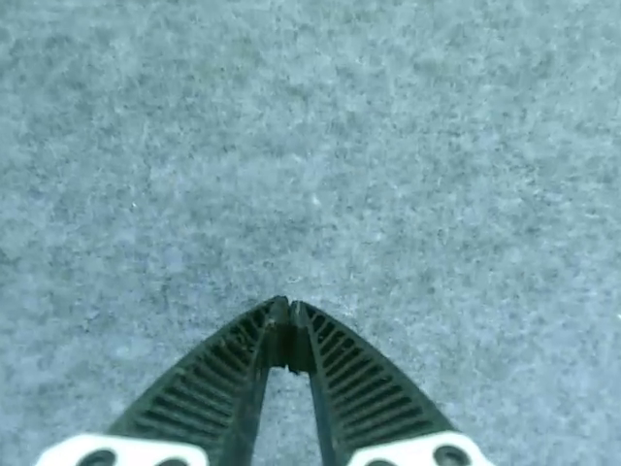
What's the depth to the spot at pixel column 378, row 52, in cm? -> About 15.2 cm.
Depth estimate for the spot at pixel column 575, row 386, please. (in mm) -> About 138 mm.
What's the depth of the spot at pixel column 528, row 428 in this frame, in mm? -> About 137 mm.
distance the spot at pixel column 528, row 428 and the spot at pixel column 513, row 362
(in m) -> About 0.020 m.
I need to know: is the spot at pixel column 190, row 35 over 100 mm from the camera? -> Yep.
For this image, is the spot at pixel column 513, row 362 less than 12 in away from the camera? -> Yep.
